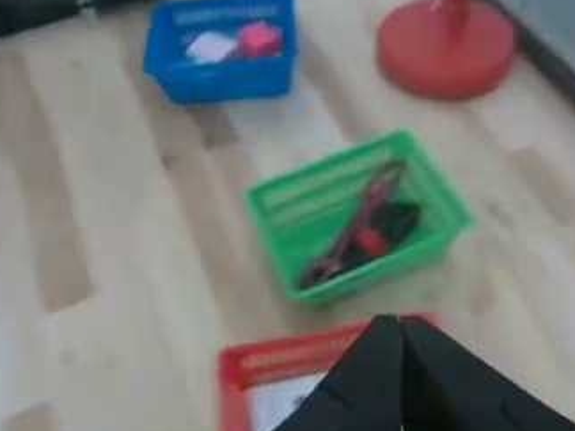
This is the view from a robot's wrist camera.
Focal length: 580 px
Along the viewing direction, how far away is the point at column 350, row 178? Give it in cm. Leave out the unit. 50.6
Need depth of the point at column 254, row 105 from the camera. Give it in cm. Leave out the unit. 61.5
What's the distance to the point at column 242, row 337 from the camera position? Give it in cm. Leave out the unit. 46.3
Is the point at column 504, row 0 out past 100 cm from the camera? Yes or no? No
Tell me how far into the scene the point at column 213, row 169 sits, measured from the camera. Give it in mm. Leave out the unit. 570
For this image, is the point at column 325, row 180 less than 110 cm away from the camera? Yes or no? Yes
